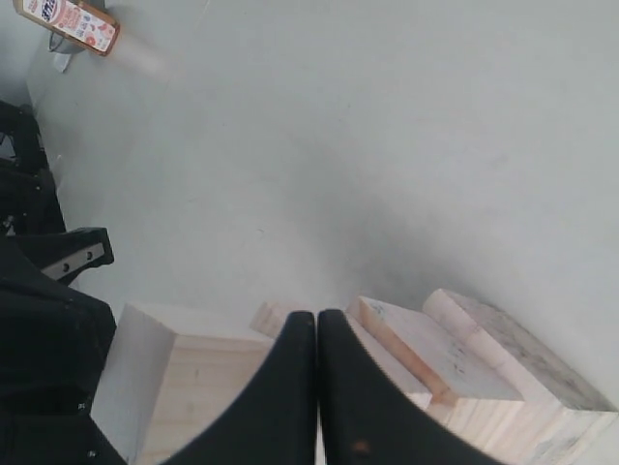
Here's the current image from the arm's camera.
* **3D dist the point at (519, 348) to the point at (498, 411) (centimetres):** 5.8
* **d_depth(the point at (204, 301), the point at (433, 433)) (centimetres):** 47.0
* **the point at (51, 152) range from camera (centimetres):** 120.4
